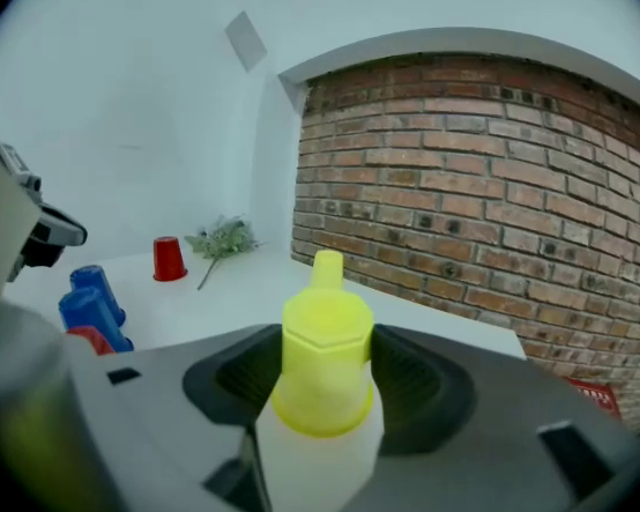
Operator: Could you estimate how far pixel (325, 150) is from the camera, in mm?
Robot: 578
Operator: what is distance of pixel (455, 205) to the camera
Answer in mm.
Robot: 380
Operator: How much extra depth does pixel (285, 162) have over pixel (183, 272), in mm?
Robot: 325
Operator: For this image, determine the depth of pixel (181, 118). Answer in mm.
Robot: 396
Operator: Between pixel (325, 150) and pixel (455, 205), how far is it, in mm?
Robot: 477
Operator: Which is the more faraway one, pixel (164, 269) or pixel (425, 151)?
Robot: pixel (425, 151)
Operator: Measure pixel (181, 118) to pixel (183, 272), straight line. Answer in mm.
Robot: 536
